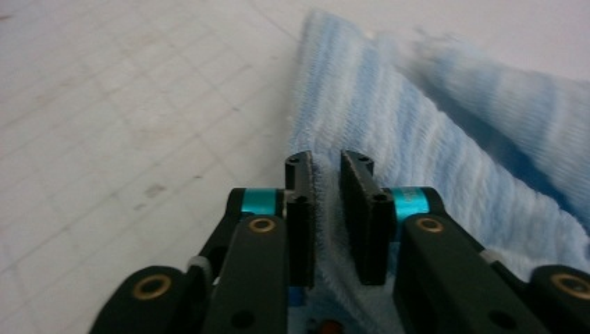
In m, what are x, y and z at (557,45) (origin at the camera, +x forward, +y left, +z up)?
(0.162, -0.141, 0.065)

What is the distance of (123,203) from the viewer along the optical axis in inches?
5.37

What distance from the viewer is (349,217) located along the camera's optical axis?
92 mm

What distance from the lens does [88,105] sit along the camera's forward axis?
0.164 metres

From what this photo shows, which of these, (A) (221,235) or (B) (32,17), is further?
(B) (32,17)

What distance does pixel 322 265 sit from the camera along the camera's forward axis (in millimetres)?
92

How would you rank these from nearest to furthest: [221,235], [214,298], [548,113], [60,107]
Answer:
[214,298] < [221,235] < [548,113] < [60,107]

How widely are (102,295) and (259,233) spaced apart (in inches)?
3.70

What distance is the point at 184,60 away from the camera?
17.5 centimetres

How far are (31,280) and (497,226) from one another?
0.179 metres

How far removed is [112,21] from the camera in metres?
0.196

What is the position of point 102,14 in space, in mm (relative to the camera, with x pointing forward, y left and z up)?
(199, 128, 101)

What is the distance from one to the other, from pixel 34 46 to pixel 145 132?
112mm

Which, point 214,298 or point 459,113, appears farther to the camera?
point 459,113

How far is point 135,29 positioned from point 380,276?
202 millimetres

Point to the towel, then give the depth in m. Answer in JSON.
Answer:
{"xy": [430, 139], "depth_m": 0.118}

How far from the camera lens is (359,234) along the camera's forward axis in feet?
0.273

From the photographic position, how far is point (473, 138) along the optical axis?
12.9 cm
